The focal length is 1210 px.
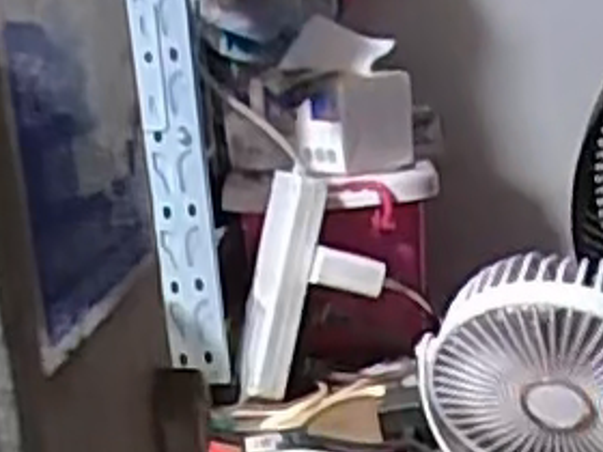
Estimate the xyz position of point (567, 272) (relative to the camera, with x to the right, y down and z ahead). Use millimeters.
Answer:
(143, 25, 645)

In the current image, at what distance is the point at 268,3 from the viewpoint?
48.84 inches

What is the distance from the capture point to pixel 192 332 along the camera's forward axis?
1.007m

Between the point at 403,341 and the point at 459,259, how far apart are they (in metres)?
0.442

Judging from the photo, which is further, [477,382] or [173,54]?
[173,54]

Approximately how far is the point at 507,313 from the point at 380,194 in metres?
0.464

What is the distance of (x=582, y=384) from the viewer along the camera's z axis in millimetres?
644

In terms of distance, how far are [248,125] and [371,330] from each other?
0.709 feet

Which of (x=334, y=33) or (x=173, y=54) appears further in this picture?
(x=334, y=33)

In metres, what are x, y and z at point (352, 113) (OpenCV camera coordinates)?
(0.047, -0.105, 1.128)

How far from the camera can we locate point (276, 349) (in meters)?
0.978

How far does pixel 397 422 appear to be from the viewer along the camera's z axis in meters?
0.857

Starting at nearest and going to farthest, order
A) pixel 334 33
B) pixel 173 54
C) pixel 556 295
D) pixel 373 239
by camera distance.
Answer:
pixel 556 295
pixel 173 54
pixel 373 239
pixel 334 33

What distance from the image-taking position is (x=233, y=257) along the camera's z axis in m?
1.177

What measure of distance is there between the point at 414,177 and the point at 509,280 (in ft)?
1.580

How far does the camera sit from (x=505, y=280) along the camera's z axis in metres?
0.646

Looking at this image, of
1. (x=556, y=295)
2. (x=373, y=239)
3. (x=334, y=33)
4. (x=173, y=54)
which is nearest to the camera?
(x=556, y=295)

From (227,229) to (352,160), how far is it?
13.7 cm

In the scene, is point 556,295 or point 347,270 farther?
point 347,270

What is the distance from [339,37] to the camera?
1352 mm

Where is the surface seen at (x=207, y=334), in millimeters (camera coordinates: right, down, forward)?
(-78, 91, 1014)

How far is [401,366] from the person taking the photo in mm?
1003
